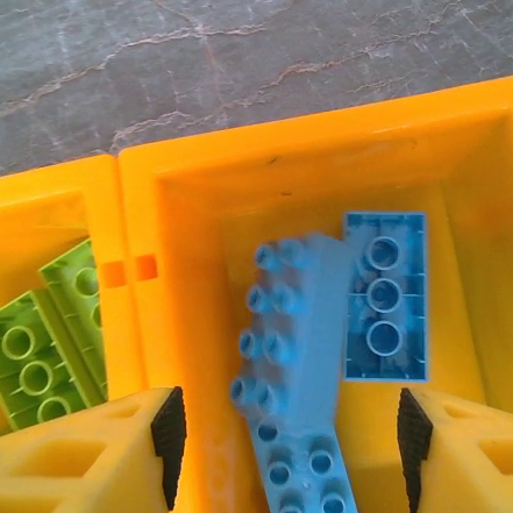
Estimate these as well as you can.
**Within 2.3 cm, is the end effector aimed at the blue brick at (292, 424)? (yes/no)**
No

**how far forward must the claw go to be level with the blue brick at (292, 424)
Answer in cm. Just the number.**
4.1

